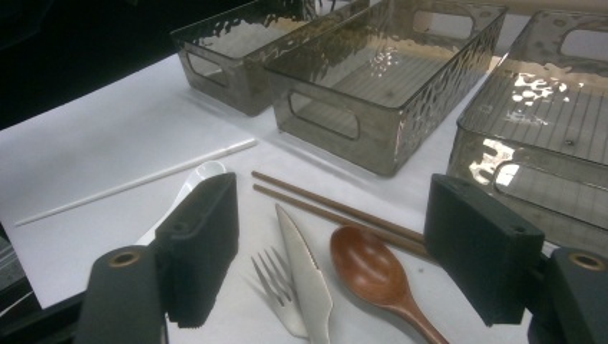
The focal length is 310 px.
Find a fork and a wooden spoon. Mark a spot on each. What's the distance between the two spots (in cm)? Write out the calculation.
Fork: pixel (277, 281), depth ≈ 22.8 cm
Wooden spoon: pixel (369, 267), depth ≈ 20.8 cm
Gap across the image ≈ 6.5 cm
Depth gap = 22.8 − 20.8 = 2.0 cm
Straight-line distance = √(gap across the image² + depth gap²) = √(6.5² + 2.0²) = 6.8 cm
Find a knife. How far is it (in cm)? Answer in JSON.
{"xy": [306, 274], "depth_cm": 21.4}
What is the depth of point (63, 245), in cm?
27.6
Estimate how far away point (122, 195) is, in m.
0.31
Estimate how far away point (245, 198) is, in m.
0.29
